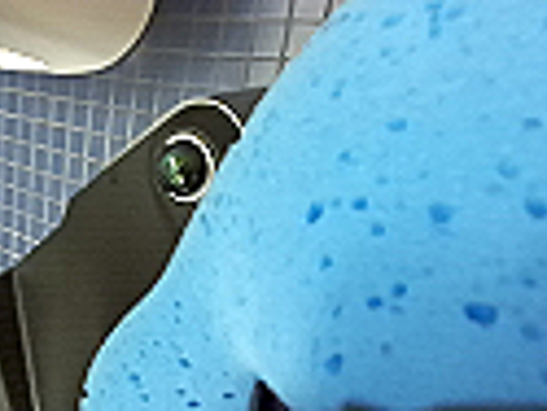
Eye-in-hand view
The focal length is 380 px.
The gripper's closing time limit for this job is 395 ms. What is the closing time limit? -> The closing time limit is 395 ms.
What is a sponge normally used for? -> A sponge is normally used for wiping and cleaning surfaces or dishes.
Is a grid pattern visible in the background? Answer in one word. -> Yes
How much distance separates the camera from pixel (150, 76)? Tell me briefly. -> Maybe 0.613 metres.
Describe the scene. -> A light blue, sponge-like object with darker pits fills much of the view. To its left is a dark, flat part with a round fastener, in front of a blue-grey surface with a pale grid pattern. Part of a smooth, whitish object shows in the top left corner.
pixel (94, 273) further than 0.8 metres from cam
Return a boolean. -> false
